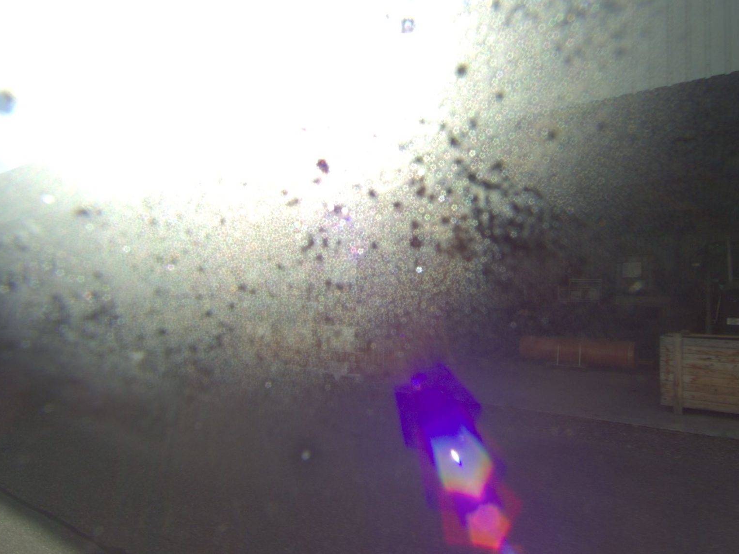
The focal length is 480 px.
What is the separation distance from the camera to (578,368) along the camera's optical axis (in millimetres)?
9656

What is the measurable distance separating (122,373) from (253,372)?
2441mm

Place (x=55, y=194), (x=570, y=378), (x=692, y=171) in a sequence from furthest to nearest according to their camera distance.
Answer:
(x=55, y=194), (x=692, y=171), (x=570, y=378)

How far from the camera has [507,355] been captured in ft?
40.4

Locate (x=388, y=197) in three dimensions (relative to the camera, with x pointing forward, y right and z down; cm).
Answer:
(1670, 69, -266)

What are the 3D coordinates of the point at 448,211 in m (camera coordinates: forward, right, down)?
(17.58, 2.93, -2.33)

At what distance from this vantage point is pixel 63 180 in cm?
1477

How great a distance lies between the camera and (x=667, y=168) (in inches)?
480

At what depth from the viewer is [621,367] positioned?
9301 mm

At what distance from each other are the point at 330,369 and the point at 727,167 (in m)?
11.1

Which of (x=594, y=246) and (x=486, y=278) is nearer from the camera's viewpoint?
(x=594, y=246)

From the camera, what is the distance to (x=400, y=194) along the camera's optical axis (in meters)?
16.3

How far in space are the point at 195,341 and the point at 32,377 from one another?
279 centimetres

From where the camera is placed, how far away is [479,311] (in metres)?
12.0

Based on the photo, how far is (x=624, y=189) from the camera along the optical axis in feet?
44.5

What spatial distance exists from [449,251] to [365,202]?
271 inches

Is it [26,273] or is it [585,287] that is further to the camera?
[26,273]

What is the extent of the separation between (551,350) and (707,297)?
3205 mm

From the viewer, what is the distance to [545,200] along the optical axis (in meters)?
15.5

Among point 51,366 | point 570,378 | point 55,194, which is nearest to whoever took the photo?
point 570,378

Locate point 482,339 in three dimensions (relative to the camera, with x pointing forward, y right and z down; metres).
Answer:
(12.12, 2.89, 1.55)

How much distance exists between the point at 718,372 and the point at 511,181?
8394mm

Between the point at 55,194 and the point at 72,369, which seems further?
the point at 55,194
